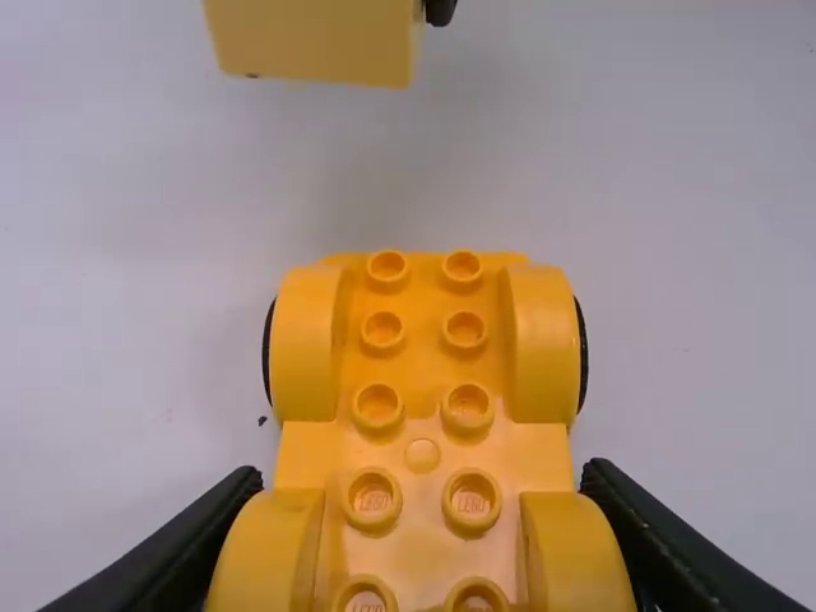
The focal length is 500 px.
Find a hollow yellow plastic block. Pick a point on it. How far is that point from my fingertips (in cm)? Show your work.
Where the fingertips would meet: at (421, 491), depth ≈ 9.5 cm
Hollow yellow plastic block: at (361, 41), depth ≈ 8.1 cm
Forward = object depth − fingertip depth = 8.1 − 9.5 = -1.4 cm
Right of the fingertips ≈ -1.0 cm
Down from the fingertips ≈ -7.9 cm
Straight-line distance = √(forward² + right² + down²) = √((-1.4)² + (-1.0)² + (-7.9)²) = 8.1 cm
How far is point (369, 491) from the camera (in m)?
0.084
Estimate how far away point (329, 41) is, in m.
0.082
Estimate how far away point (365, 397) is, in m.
0.091
